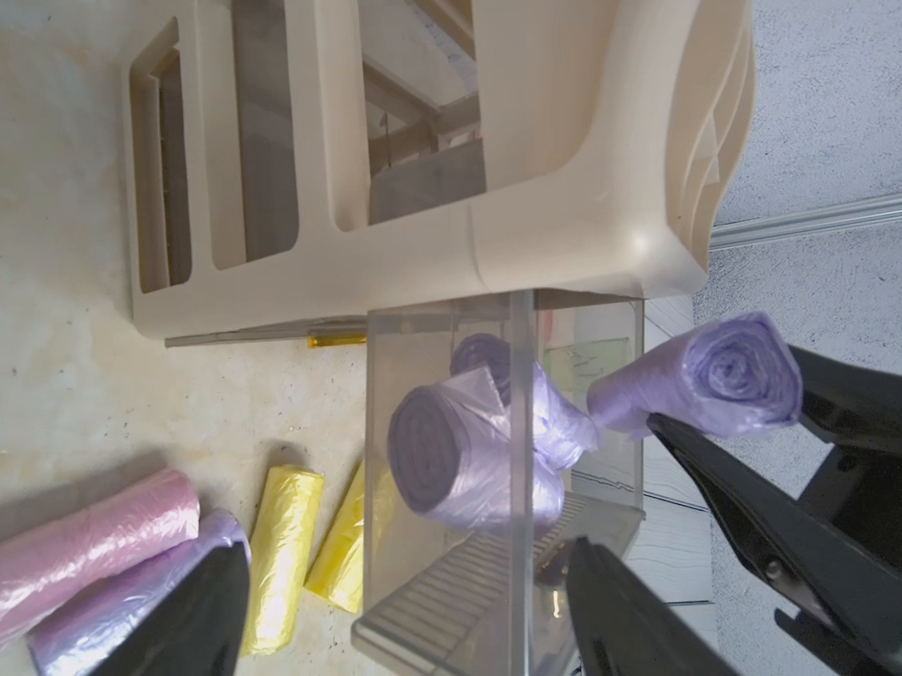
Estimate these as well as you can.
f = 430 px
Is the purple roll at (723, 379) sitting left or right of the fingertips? Right
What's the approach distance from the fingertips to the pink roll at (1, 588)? Roughly 4.6 centimeters
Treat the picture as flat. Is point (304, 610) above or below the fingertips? Below
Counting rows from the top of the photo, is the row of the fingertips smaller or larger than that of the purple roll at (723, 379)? Larger
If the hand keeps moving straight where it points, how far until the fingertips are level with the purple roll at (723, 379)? Roughly 4.9 centimeters
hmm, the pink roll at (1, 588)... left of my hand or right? Left
